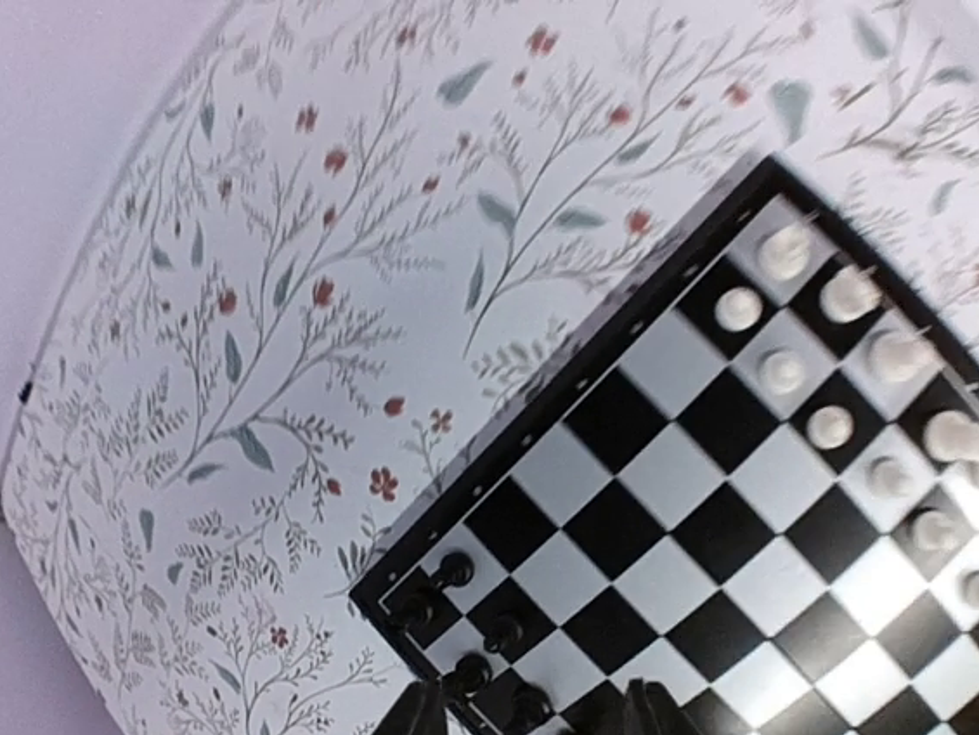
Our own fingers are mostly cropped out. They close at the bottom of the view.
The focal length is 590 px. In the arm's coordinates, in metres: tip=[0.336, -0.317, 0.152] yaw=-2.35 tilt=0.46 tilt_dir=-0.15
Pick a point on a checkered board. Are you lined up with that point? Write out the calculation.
Checkered board: pixel (655, 519)
Going straight down, the gripper lands at: (638, 510)
Offset right in the picture ≈ 0.006 m
Offset up in the picture ≈ -0.004 m
Picture right, in the arm's axes = (cos(yaw), sin(yaw)) = (cos(-2.35), sin(-2.35)) = (-0.703, -0.711)
Picture up, in the arm's axes = (-sin(yaw), cos(yaw)) = (0.711, -0.703)
Move = offset right · picture right + offset up · picture up = 0.006 · (-0.703, -0.711) + (-0.004) · (0.711, -0.703) = (-0.007, -0.001) m
Target = tip + move = (0.336, -0.317) + (-0.007, -0.001) = (0.329, -0.318) m
Distance to move = √((-0.007)² + (-0.001)²) = 0.007 m
Lined up (within 0.02 m)? 0.007 < 0.02, so yes
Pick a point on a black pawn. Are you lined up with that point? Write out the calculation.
Black pawn: pixel (456, 567)
Going straight down, the gripper lands at: (638, 510)
Offset right in the picture ≈ -0.078 m
Offset up in the picture ≈ -0.031 m
Picture right, in the arm's axes = (cos(yaw), sin(yaw)) = (cos(-2.35), sin(-2.35)) = (-0.703, -0.711)
Picture up, in the arm's axes = (-sin(yaw), cos(yaw)) = (0.711, -0.703)
Move = offset right · picture right + offset up · picture up = -0.078 · (-0.703, -0.711) + (-0.031) · (0.711, -0.703) = (0.033, 0.077) m
Target = tip + move = (0.336, -0.317) + (0.033, 0.077) = (0.369, -0.240) m
Distance to move = √(0.033² + 0.077²) = 0.084 m
Lined up (within 0.02 m)? 0.084 ≥ 0.02, so no
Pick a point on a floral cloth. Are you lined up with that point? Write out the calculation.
Floral cloth: pixel (371, 207)
Going straight down, the gripper lands at: (638, 510)
Offset right in the picture ≈ -0.138 m
Offset up in the picture ≈ 0.141 m
Picture right, in the arm's axes = (cos(yaw), sin(yaw)) = (cos(-2.35), sin(-2.35)) = (-0.703, -0.711)
Picture up, in the arm's axes = (-sin(yaw), cos(yaw)) = (0.711, -0.703)
Move = offset right · picture right + offset up · picture up = -0.138 · (-0.703, -0.711) + 0.141 · (0.711, -0.703) = (0.197, -0.001) m
Target = tip + move = (0.336, -0.317) + (0.197, -0.001) = (0.533, -0.318) m
Distance to move = √(0.197² + (-0.001)²) = 0.197 m
Lined up (within 0.02 m)? 0.197 ≥ 0.02, so no
